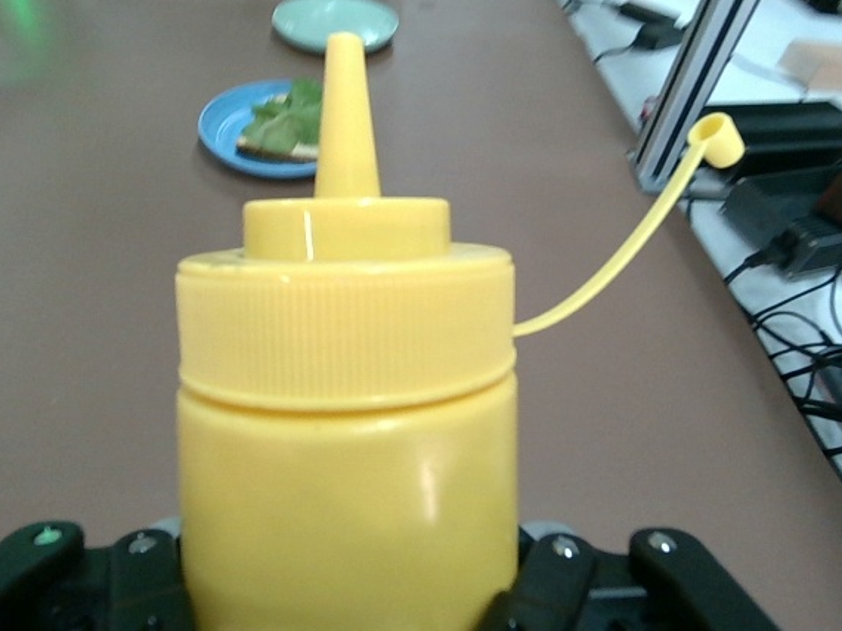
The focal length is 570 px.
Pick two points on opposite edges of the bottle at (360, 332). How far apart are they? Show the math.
Physical span ≈ 5.4 cm
Endpoints: (181, 336), (511, 330)
Span in the image = √((511 − 181)² + (336 − 330)²) = 330 px
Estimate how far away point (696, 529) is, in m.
0.405
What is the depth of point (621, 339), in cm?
52.6
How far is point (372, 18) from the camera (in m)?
0.951
